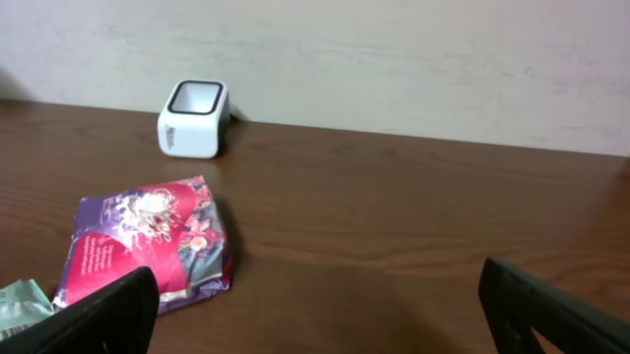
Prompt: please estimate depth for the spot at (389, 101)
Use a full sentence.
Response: The distance from the camera to the spot at (389, 101) is 0.584 meters.

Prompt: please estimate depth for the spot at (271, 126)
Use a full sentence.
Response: The distance from the camera to the spot at (271, 126) is 0.611 meters.

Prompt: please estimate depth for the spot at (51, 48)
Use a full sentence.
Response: The distance from the camera to the spot at (51, 48) is 0.585 meters.

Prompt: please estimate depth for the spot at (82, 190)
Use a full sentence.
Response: The distance from the camera to the spot at (82, 190) is 0.400 meters.

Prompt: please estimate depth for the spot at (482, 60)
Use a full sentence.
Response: The distance from the camera to the spot at (482, 60) is 0.535 meters.

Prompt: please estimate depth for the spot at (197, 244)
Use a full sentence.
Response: The distance from the camera to the spot at (197, 244) is 0.256 meters.

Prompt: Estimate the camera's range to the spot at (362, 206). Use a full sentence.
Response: The distance from the camera to the spot at (362, 206) is 0.412 meters.

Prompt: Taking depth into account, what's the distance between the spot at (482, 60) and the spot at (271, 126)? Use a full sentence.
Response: A string stretched from the spot at (482, 60) to the spot at (271, 126) would measure 0.387 meters.

